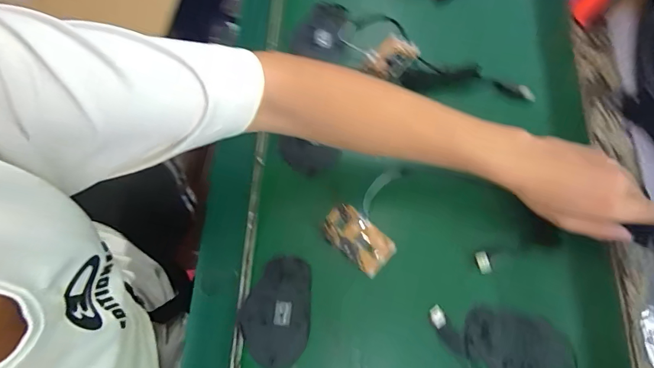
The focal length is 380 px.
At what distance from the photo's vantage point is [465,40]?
63.3cm

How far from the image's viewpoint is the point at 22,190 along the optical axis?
246 millimetres

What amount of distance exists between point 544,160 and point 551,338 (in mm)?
195

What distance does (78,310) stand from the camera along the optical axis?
0.309 m

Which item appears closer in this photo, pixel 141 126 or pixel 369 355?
pixel 141 126

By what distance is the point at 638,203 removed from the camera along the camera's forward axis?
31.8cm

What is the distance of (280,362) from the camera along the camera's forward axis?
1.315ft

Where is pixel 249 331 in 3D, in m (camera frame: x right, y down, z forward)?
(-0.079, 0.155, 0.409)

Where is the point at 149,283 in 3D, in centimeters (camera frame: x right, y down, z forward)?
(-24.4, 13.8, 55.1)

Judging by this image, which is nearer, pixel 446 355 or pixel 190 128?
pixel 190 128

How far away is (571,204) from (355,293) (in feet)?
0.919

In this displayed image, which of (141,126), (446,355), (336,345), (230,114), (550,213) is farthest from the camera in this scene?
(336,345)

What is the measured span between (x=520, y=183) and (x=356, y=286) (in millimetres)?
253

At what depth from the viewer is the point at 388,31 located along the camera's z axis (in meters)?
0.511

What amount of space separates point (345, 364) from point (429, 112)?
0.311 metres

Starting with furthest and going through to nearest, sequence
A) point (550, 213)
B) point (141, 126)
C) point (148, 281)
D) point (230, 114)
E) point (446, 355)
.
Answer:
point (148, 281) → point (446, 355) → point (550, 213) → point (230, 114) → point (141, 126)

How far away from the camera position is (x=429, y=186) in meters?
0.490

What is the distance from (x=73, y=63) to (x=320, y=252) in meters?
0.360

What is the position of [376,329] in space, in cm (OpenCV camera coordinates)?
(6.3, 18.0, 46.7)

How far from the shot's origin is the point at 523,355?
0.378m

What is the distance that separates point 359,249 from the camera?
422 millimetres

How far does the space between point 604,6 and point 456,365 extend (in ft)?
1.627

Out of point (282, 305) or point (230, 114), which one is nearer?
point (230, 114)
